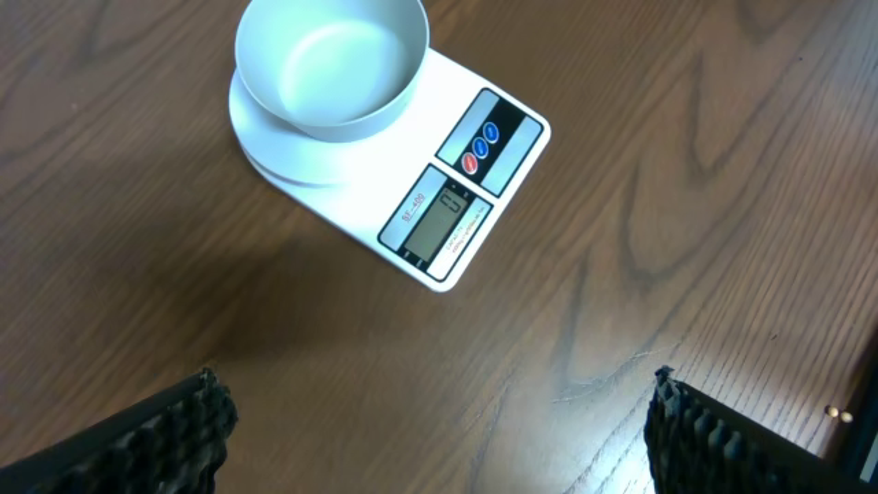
Q: how much to nudge the hand left or right for the white scale @ 413,187
In inches, please. Format: JSON Positive means left.
A: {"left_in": 0.8}
Q: How far must you still advance to be level with the white scale @ 413,187 in inches? Format: JSON
A: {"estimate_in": 9.0}
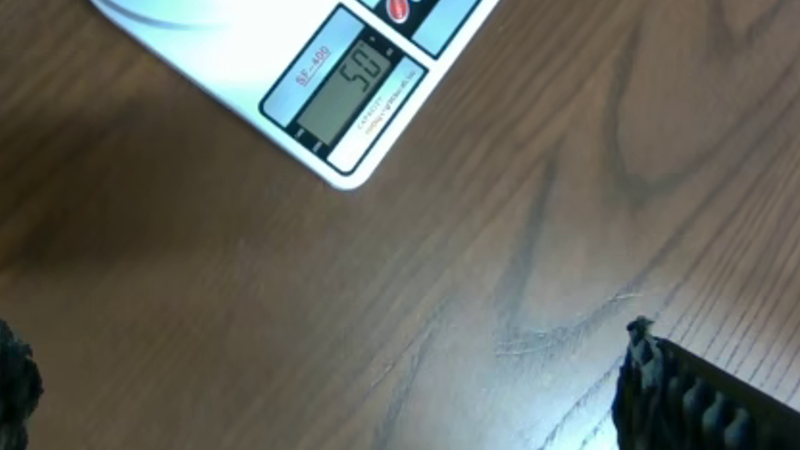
Q: how much to nudge the hand left or right for the scale @ 318,33
In inches, please. Format: JSON Positive means left.
A: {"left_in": 0.2}
Q: How far must you still advance to be level with the display @ 360,72 in inches? Format: JSON
A: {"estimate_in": 8.6}
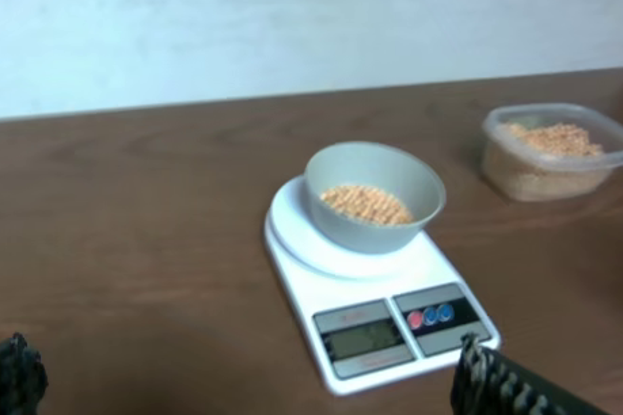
Q: how much to nudge the hand left or right for the bowl @ 354,163
In inches, please. Format: JSON Count left as positive.
A: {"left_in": -3.9}
Q: How far must you still advance to be level with the scale @ 388,308 in inches? Format: JSON
A: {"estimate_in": 8.6}
